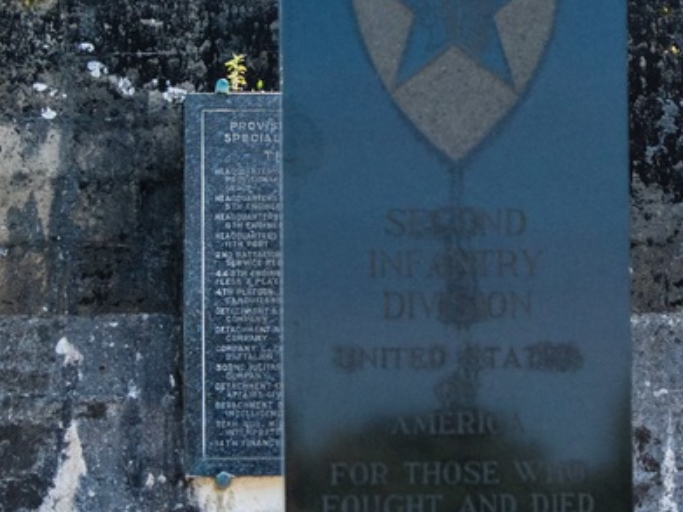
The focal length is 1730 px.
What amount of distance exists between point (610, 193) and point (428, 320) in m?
0.66

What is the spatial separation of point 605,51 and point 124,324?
434cm

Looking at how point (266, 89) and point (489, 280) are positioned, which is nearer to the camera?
point (489, 280)

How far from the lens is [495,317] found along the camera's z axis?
201 inches

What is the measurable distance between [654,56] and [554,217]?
174 inches

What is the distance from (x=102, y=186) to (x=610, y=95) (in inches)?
177

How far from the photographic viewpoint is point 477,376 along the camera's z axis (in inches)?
200

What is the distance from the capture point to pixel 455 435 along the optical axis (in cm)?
506

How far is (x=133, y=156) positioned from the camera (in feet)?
30.0

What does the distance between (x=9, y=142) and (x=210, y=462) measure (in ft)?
6.55

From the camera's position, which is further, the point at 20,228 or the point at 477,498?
the point at 20,228

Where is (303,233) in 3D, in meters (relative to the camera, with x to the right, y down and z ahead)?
(-0.11, -0.07, 5.14)

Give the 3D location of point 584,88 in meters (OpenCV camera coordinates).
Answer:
(0.73, -0.50, 5.13)

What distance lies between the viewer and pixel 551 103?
16.9 ft

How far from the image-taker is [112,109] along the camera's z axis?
30.2ft

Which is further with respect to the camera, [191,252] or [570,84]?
[191,252]

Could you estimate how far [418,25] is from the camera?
5180 millimetres

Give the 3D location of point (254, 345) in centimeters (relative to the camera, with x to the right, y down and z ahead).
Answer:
(-43, 45, 871)

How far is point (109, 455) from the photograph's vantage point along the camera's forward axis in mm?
8853

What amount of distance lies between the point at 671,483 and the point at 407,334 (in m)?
4.08

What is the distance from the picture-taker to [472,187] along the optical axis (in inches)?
202
